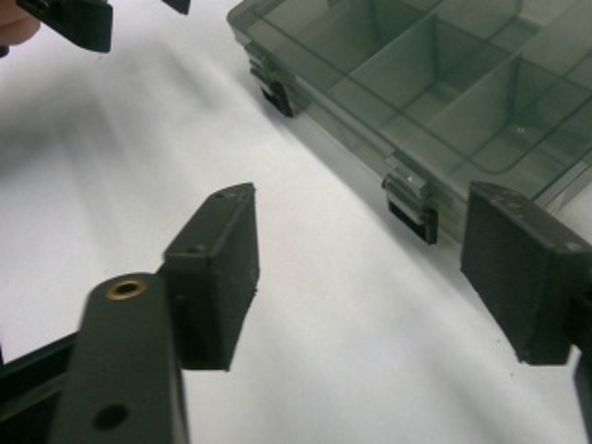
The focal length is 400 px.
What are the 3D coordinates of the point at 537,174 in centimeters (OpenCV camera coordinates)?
(7.8, -1.5, 12.3)

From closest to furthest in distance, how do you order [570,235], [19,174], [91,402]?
1. [91,402]
2. [570,235]
3. [19,174]

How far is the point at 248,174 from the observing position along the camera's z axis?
0.232m

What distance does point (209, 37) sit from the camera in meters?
0.319

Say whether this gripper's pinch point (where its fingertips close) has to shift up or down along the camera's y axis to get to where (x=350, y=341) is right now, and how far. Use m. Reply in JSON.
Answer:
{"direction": "down", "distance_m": 0.043}

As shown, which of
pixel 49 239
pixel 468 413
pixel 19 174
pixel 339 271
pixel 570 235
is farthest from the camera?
pixel 19 174

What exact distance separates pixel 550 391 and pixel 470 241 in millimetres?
75

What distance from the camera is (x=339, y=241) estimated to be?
0.189 meters

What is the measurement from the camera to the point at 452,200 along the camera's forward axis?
0.135m

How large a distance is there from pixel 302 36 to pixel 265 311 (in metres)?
0.140

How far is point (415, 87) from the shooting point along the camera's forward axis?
0.673 feet

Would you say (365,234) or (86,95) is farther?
(86,95)

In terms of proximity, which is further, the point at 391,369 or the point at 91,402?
the point at 391,369

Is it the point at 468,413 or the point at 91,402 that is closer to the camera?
the point at 91,402

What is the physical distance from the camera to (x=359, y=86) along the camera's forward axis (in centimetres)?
17.2

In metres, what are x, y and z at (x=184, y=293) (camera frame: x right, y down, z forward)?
(-0.020, 0.013, 0.074)

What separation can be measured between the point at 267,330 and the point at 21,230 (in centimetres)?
20.0

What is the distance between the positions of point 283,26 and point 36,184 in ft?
0.679

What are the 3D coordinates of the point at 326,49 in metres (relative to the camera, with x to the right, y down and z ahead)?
(0.017, -0.096, 0.221)

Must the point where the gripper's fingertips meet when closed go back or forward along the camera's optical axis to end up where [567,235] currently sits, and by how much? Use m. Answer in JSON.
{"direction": "back", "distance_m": 0.039}

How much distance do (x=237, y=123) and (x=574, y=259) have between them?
0.219 metres

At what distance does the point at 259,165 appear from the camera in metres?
0.232

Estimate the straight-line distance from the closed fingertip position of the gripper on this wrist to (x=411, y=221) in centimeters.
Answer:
6.5

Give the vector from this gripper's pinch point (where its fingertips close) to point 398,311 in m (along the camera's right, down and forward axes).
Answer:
(0.023, 0.031, 0.052)

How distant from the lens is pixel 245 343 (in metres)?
0.182

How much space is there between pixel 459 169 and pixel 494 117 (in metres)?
0.060

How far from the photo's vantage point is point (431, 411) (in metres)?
0.141
